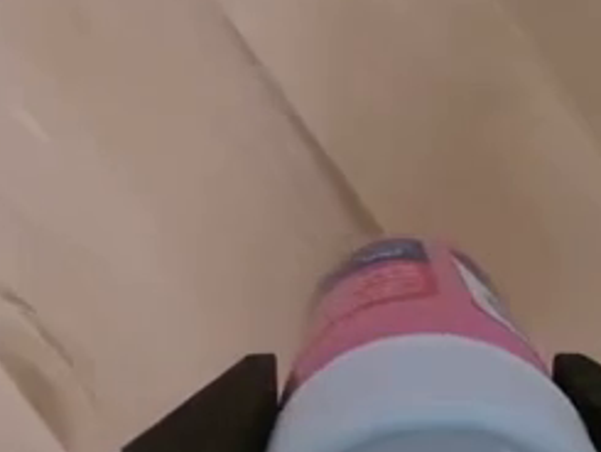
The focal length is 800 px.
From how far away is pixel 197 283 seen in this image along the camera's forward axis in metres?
0.183

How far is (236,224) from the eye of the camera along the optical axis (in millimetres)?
180

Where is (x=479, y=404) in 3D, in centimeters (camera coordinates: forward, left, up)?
(7.3, -1.7, -1.7)

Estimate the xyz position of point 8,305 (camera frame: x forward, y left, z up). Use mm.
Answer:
(193, 69, -19)

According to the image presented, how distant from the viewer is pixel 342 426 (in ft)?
0.243

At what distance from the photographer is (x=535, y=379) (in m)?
0.081

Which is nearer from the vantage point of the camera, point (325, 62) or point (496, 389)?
point (496, 389)

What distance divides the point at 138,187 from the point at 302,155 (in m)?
0.039

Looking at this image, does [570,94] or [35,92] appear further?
[35,92]

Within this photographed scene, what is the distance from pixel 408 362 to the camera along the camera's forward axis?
8.1 centimetres

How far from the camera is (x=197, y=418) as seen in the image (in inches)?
3.31

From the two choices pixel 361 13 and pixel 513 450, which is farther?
pixel 361 13

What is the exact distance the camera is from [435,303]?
0.314 ft

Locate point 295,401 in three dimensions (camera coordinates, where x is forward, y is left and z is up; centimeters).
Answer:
(8.5, 0.0, -1.9)

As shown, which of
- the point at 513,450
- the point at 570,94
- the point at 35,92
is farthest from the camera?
the point at 35,92

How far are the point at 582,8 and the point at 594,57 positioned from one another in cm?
1.0

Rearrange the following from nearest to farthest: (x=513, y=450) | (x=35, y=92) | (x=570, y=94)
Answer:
(x=513, y=450), (x=570, y=94), (x=35, y=92)

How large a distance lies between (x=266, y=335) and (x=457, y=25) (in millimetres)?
79

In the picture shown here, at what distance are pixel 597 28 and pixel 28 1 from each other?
12.4 centimetres

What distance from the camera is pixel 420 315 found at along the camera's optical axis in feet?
0.303

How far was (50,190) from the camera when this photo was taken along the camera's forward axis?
0.188m

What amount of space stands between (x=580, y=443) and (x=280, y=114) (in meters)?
0.115

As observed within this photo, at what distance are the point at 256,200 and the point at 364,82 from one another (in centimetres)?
3.5
